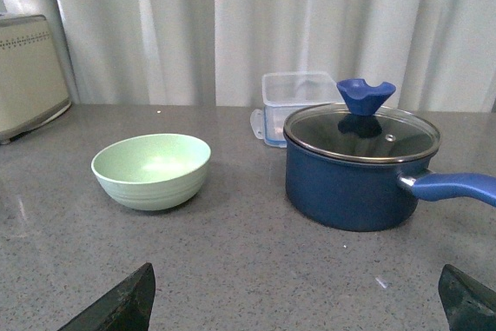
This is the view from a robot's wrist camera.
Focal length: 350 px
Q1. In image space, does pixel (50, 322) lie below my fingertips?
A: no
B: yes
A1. B

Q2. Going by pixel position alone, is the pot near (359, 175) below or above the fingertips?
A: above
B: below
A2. A

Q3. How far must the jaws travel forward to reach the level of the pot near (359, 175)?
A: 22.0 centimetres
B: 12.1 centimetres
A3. A

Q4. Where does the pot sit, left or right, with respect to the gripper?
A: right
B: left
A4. A

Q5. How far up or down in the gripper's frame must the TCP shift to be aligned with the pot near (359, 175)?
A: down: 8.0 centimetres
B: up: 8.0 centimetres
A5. A

